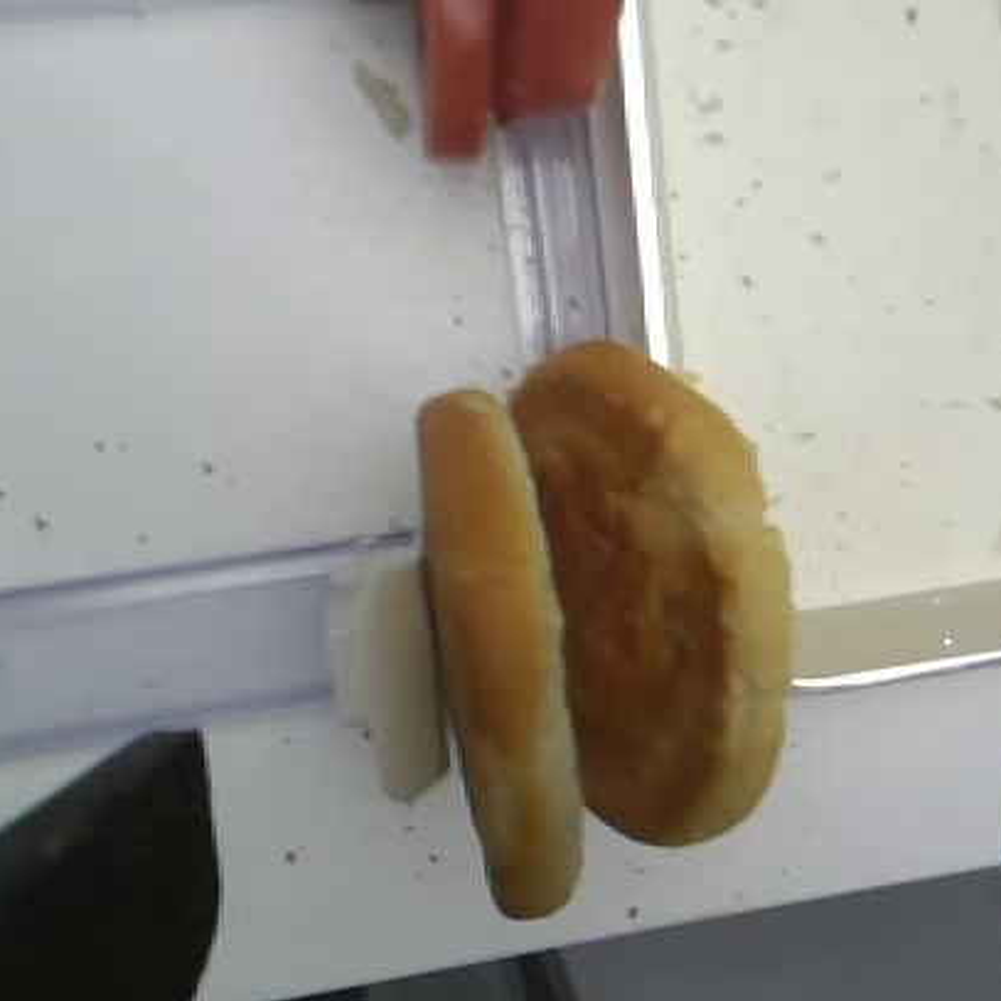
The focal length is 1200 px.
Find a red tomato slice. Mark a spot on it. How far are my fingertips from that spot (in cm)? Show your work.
Where the fingertips would meet: at (617, 811), depth: about 12.1 cm
Red tomato slice: at (559, 43), depth: about 18.0 cm
Ahead = object depth - fingertip depth = 18.0 - 12.1 = 5.9 cm
Right of the fingertips: about -0.8 cm
Down from the fingertips: about -10.1 cm
Straight-line distance = sqrt(ahead^2 + right^2 + down^2) = sqrt(5.9^2 + (-0.8)^2 + (-10.1)^2) = 11.7 cm
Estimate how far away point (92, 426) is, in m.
0.234
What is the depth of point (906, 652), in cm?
24.7
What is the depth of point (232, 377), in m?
0.237
